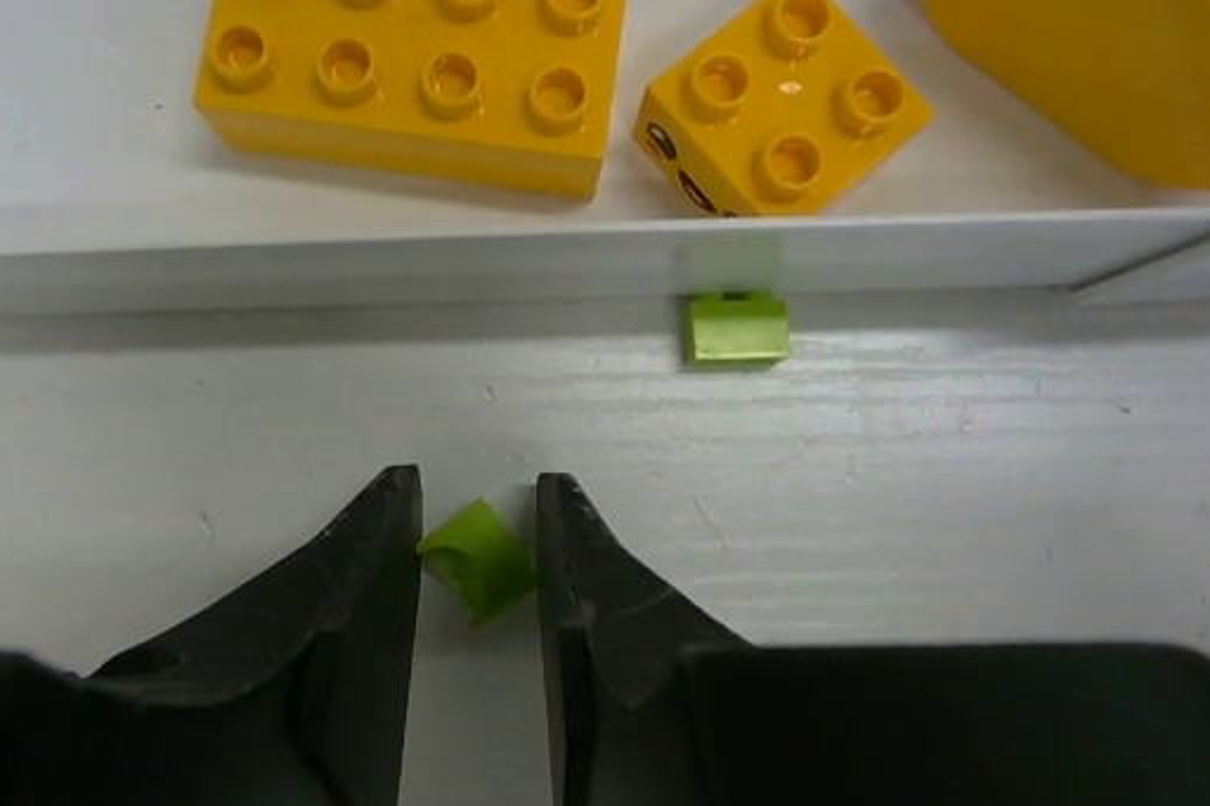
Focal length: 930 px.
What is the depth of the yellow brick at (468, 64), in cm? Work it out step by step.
Physical span ≈ 6.0 cm
Edges: (209, 29), (612, 84)
Span in pixels = √((612 - 209)² + (84 - 29)²) = 407 px
Depth = focal length · physical span / span in pixels = 930 · 6.0 / 407 = 13.7 cm
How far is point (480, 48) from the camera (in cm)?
13.9
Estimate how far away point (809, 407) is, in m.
0.156
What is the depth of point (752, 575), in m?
0.153
